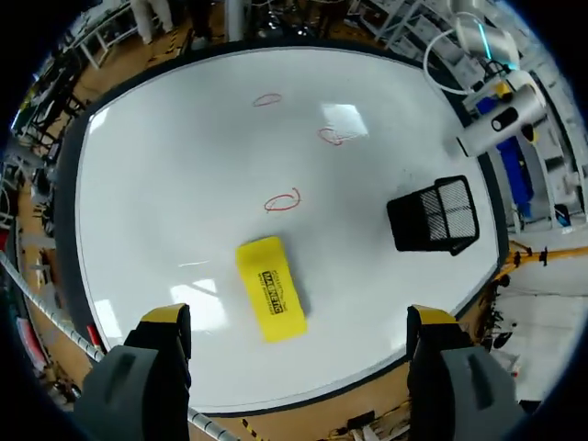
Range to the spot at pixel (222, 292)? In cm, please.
Looks like 20.0cm.
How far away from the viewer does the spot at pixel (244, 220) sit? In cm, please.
Roughly 21.5cm.
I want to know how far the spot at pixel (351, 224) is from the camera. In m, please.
Roughly 0.236m.
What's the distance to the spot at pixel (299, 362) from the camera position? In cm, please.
Depth: 20.2cm.
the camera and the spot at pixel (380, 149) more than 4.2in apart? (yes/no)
Yes
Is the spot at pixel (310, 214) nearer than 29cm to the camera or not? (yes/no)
Yes
